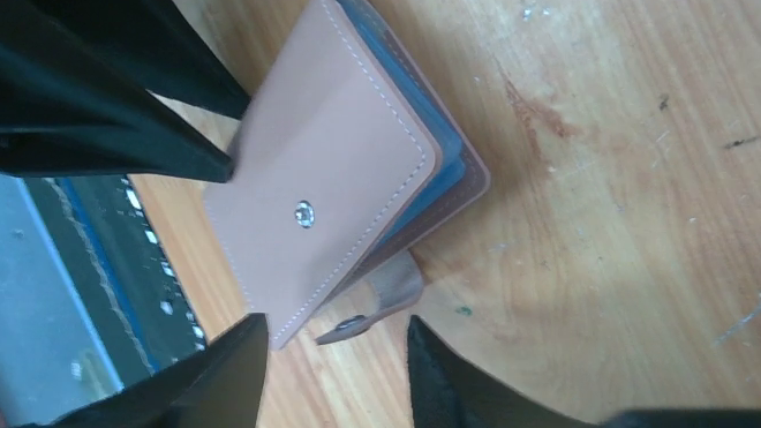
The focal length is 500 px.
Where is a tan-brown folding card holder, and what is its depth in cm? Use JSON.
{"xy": [338, 152], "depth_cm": 14.1}
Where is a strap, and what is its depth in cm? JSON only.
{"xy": [396, 279], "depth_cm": 17.9}
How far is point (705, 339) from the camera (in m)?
0.128
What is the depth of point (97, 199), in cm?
29.4
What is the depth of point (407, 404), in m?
0.196
